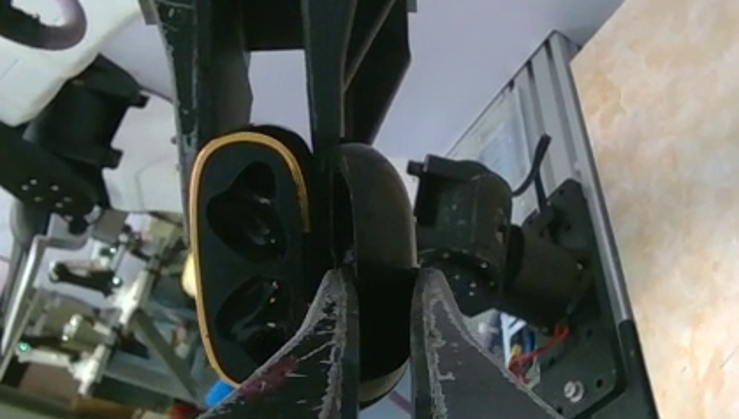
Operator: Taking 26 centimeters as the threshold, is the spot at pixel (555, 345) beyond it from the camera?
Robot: Yes.
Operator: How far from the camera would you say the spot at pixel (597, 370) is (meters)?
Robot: 0.492
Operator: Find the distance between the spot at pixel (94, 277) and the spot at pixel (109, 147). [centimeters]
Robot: 276.7
